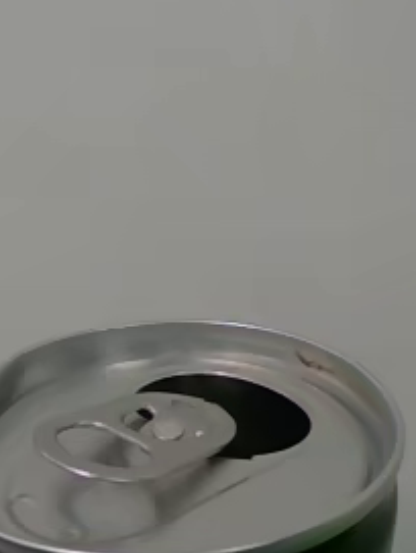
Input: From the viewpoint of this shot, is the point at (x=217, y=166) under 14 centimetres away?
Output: nope
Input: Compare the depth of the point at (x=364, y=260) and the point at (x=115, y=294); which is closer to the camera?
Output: point at (x=364, y=260)
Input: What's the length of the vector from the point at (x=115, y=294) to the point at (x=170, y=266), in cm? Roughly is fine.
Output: 2
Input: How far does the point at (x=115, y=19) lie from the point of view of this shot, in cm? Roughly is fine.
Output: 20
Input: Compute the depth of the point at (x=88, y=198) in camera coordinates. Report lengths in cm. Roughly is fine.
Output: 22
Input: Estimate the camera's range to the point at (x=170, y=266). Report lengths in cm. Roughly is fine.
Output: 21
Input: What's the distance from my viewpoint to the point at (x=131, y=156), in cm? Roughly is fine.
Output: 21
